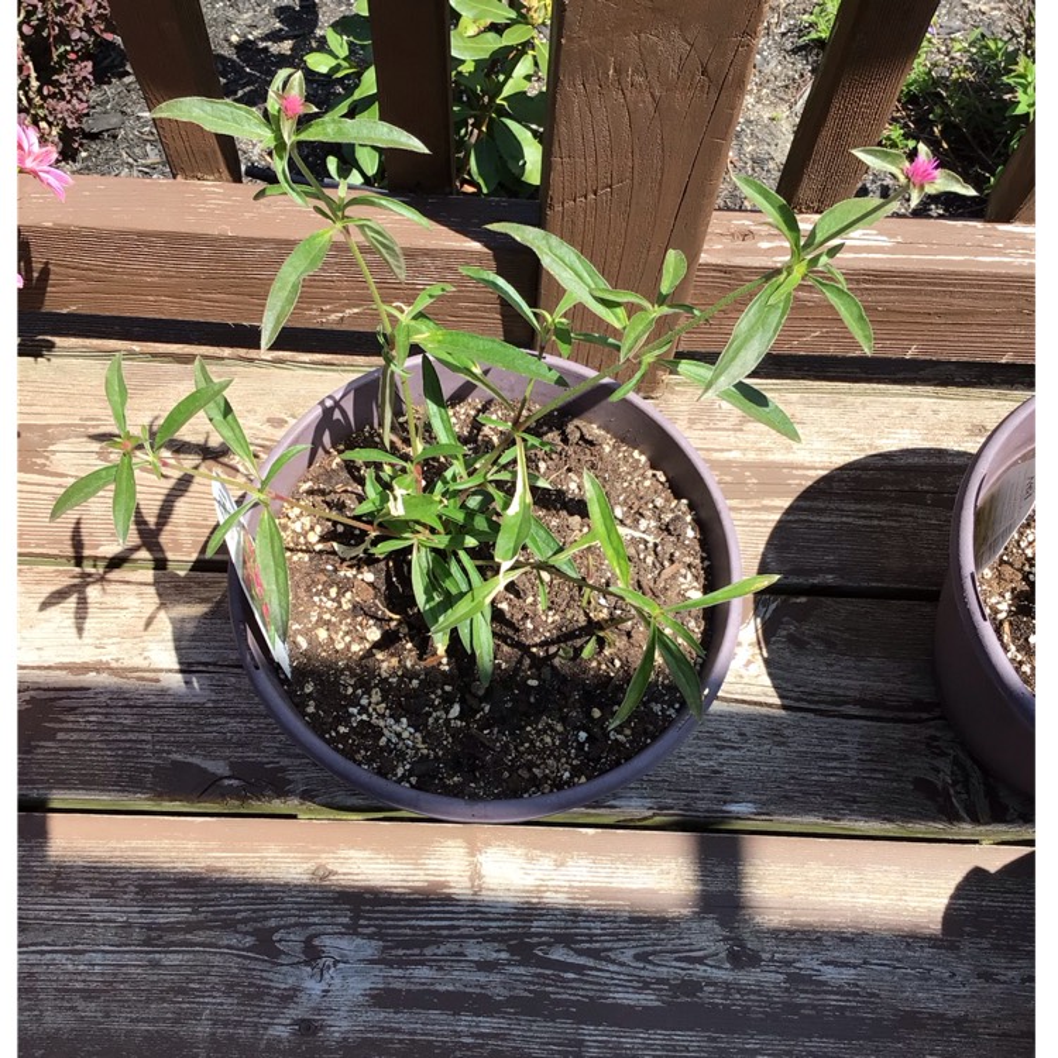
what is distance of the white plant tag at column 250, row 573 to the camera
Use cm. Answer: ~83.7 cm
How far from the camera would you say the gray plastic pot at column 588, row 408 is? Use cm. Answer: ~99.2 cm
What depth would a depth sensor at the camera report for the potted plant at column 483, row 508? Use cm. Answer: ~89.9 cm
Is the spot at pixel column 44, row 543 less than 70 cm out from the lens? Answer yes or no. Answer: no
